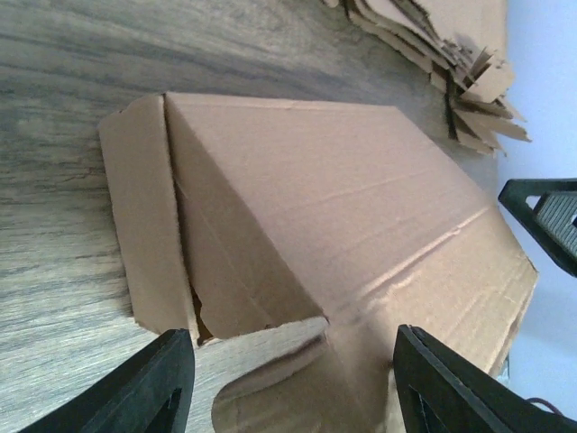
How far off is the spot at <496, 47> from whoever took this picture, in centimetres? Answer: ~51.1 cm
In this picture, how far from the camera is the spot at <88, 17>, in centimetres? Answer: ~15.0 cm
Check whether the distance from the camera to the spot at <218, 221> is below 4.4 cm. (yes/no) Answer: No
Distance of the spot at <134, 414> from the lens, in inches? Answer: ~2.5 in
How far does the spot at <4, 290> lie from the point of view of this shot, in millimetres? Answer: ~129 mm
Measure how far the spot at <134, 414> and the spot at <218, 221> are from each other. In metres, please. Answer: ~0.058 m
